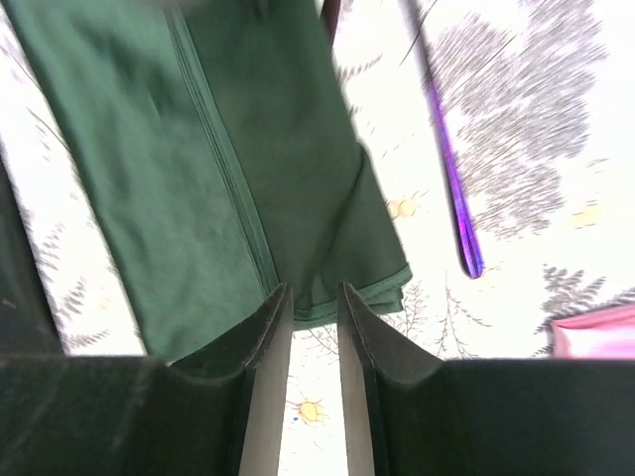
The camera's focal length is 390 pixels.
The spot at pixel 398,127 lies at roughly 20.9 cm from the camera.
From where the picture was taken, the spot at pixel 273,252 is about 22.8 cm away.
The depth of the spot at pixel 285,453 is 24.7 cm.
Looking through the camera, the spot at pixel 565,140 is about 20.0 cm away.
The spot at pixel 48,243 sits 24.5 cm from the camera.
